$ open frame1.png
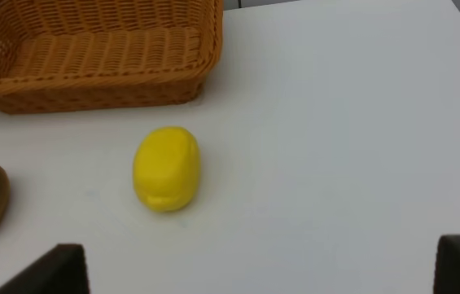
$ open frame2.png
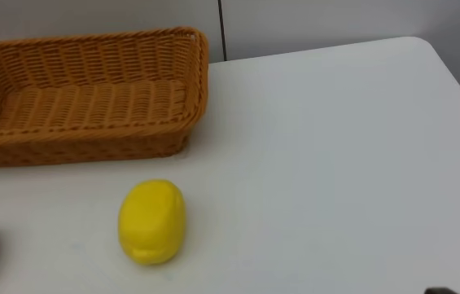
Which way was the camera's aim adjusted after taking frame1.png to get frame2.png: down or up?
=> up
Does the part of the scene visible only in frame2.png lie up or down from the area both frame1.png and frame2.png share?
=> up
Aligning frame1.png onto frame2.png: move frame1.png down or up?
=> down
